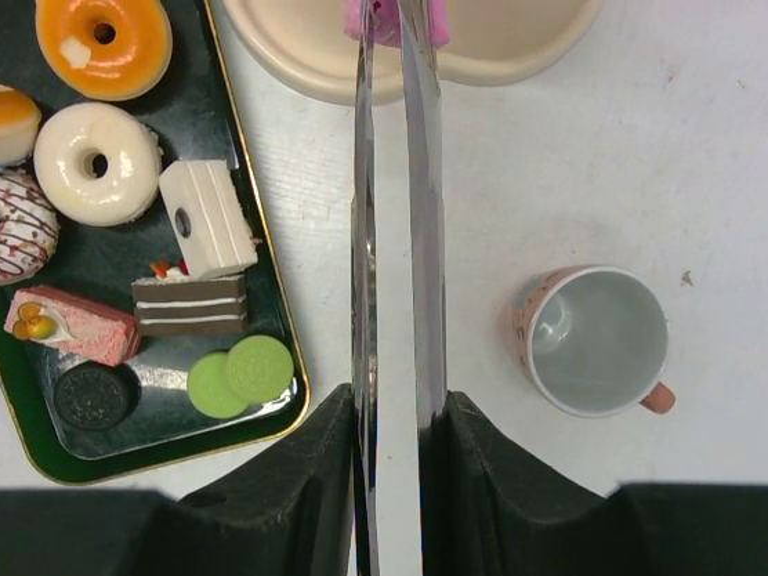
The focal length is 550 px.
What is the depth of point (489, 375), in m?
0.389
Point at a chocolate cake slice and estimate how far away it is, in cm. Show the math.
Location: (173, 307)
Edges: (136, 307), (246, 304)
Span in pixels = √((246 - 136)² + (307 - 304)²) = 110 px
Physical span ≈ 6.6 cm
Depth = focal length · physical span / span in pixels = 550 · 6.6 / 110 = 33.0 cm
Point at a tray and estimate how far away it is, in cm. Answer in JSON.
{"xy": [188, 109], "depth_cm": 33.7}
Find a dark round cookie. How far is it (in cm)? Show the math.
Location: (93, 397)
Edges: (54, 385), (131, 409)
Span in pixels = √((131 - 54)² + (409 - 385)²) = 81 px
Physical span ≈ 4.8 cm
Depth = focal length · physical span / span in pixels = 550 · 4.8 / 81 = 32.6 cm
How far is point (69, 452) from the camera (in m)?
0.358
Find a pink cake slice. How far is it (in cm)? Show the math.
Location: (102, 330)
Edges: (66, 351), (83, 298)
Span in pixels = √((83 - 66)² + (351 - 298)²) = 56 px
Physical span ≈ 3.4 cm
Depth = focal length · physical span / span in pixels = 550 · 3.4 / 56 = 33.4 cm
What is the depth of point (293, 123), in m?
0.349
